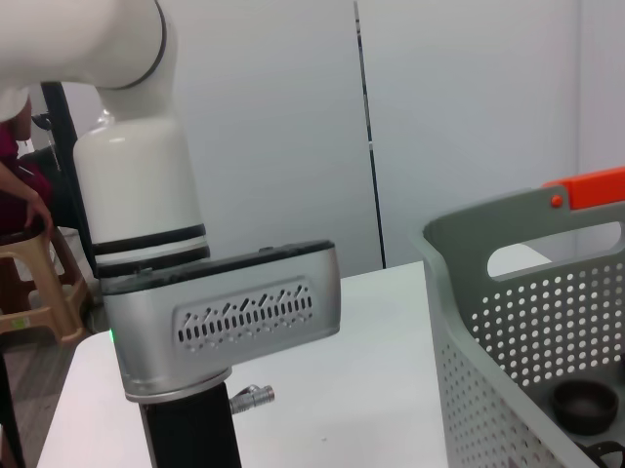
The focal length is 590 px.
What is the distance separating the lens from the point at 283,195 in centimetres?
90.3

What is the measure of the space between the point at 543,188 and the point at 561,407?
0.17 meters

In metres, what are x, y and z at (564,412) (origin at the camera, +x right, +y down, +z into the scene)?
(0.187, 0.133, 0.452)

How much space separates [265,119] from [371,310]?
1.128 feet

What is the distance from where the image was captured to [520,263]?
2.390 feet

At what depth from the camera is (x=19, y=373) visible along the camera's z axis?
2097 mm

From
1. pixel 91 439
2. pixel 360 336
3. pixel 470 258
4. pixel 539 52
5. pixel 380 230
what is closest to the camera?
pixel 470 258

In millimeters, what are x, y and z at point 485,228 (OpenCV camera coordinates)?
(118, -7, 417)

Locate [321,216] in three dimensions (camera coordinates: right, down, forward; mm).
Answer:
(6, -33, 925)

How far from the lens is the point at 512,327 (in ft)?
1.47

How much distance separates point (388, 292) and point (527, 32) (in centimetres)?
39.7

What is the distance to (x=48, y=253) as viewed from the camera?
222.3cm

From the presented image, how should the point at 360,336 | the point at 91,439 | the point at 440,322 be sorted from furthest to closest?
the point at 360,336
the point at 91,439
the point at 440,322

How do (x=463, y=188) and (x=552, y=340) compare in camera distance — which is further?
(x=463, y=188)

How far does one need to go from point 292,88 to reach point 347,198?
0.19m

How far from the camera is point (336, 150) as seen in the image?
893 millimetres

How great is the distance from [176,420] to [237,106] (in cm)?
61.4

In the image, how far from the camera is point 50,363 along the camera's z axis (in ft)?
6.98

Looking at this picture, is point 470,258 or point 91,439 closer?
point 470,258

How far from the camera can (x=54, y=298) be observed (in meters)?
2.22

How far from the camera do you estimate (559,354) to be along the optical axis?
0.47 meters

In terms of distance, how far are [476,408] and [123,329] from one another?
19.4 centimetres

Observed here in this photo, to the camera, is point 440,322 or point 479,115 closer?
point 440,322
